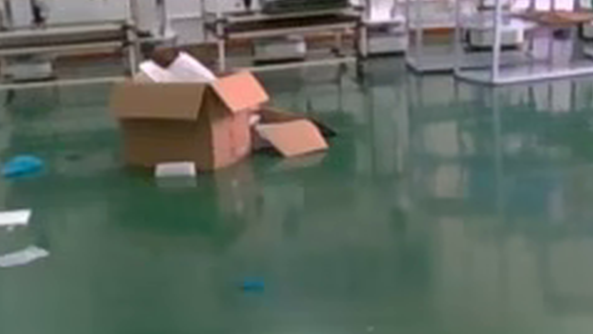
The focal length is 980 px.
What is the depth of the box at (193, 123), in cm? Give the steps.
Physical size ≈ 60.2 cm
Endpoints: (121, 127), (251, 120)
Size in pixels = √((251 − 121)² + (127 − 120)²) = 130 px
Distance = focal length × physical size / size in pixels = 980 × 60.2 / 130 = 453.8 cm
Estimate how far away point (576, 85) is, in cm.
601.0
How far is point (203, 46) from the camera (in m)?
6.61
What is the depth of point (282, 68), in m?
6.91
